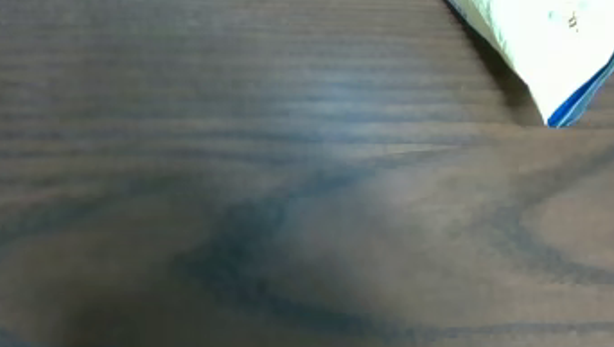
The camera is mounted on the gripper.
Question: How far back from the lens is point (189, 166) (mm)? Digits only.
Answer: 218

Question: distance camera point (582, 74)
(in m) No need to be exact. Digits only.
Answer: 0.21

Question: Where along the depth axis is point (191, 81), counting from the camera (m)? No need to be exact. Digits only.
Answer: 0.23

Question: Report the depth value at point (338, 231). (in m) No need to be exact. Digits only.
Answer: 0.22

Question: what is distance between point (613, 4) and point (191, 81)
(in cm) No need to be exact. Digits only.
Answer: 17

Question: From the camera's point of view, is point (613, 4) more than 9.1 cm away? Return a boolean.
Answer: True

